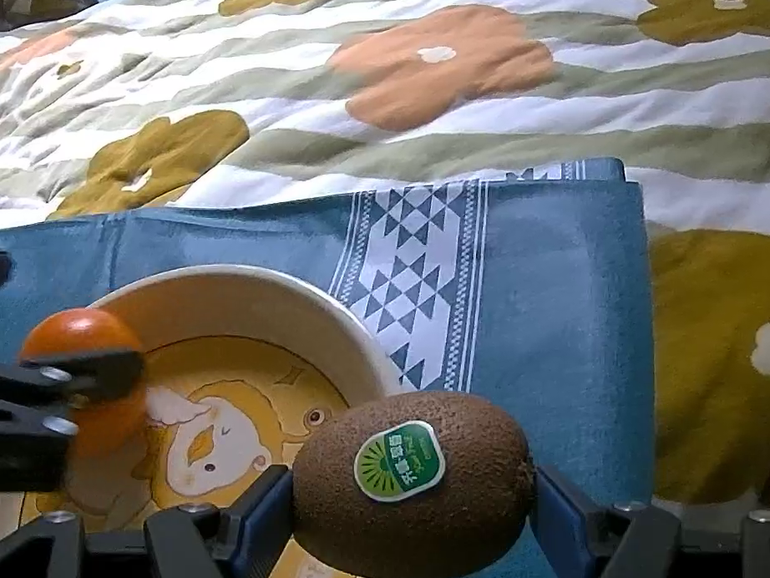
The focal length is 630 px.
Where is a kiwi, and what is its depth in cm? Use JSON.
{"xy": [420, 508], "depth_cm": 12.1}
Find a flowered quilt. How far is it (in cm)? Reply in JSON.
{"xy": [517, 48], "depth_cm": 71.6}
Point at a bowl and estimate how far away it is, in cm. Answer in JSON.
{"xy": [253, 357], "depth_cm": 26.0}
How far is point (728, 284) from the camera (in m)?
0.45
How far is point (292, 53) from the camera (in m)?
0.80
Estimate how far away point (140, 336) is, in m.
0.27
